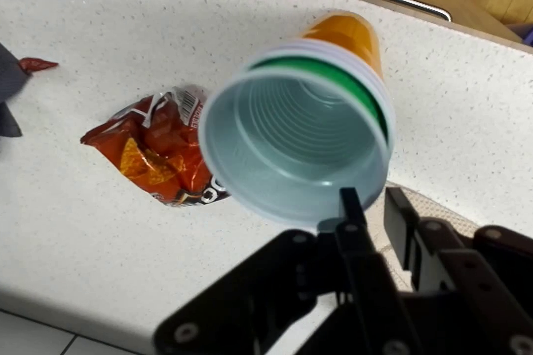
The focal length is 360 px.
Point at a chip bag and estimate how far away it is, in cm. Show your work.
Position in the image: (146, 139)
Edge pixels: (139, 101), (161, 201)
Size in the image = √((161 - 139)² + (201 - 101)²) = 102 px
Real size ≈ 8.6 cm
Distance from the camera = focal length × real size / size in the image = 360 × 8.6 / 102 = 30.4 cm
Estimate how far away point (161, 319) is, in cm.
56.1
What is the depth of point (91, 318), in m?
0.599
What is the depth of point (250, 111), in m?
0.206
